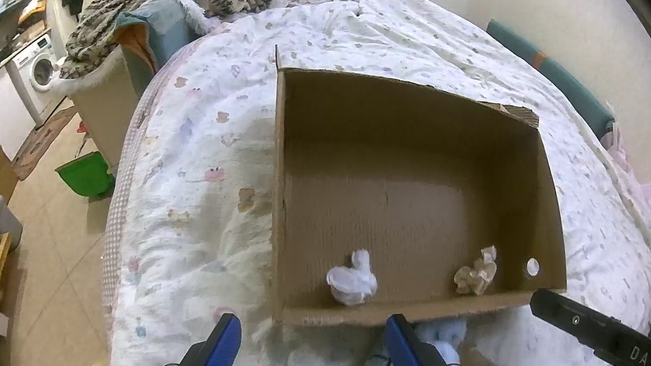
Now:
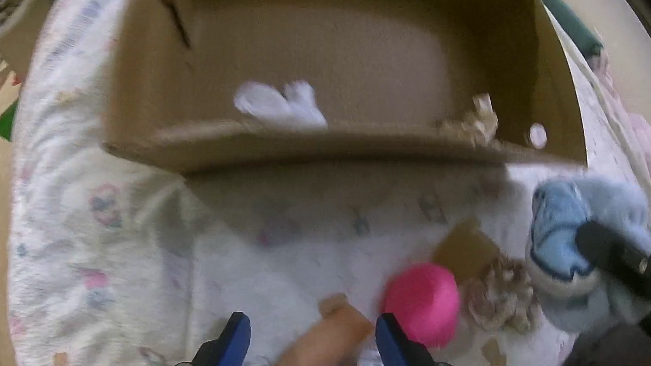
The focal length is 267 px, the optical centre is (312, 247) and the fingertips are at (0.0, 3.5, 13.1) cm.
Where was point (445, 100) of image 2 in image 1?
[461, 248]
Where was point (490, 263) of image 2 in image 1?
out of view
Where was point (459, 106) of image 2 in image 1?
[472, 249]
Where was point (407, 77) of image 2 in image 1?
[434, 235]
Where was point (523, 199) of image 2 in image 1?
[518, 318]
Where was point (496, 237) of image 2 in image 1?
[490, 353]
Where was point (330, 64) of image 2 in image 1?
[381, 229]
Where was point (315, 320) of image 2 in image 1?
out of view
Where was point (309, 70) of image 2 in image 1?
[366, 237]
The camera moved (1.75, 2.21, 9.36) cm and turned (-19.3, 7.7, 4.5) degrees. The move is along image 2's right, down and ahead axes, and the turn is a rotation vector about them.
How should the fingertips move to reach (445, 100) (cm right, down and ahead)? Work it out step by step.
Match in image 1: (461, 248)
Lens distortion: too large to triangulate
Estimated depth ≈ 17.7 cm
Right of the camera ≈ 11.0 cm
Down from the camera ≈ -12.2 cm
Offset = (right, down, depth) − fingertips = (11.0, -12.2, 17.7) − (0.0, 3.5, 13.1) = (11.0, -15.7, 4.6) cm
Between the fingers? no
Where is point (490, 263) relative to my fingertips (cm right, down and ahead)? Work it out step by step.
Match in image 1: out of view, so can't triangulate
Estimated depth ≈ 15.7 cm
Right of the camera ≈ 12.5 cm
Down from the camera ≈ 1.1 cm
Offset = (right, down, depth) − fingertips = (12.5, 1.1, 15.7) − (0.0, 3.5, 13.1) = (12.5, -2.4, 2.6) cm
Between the fingers? no
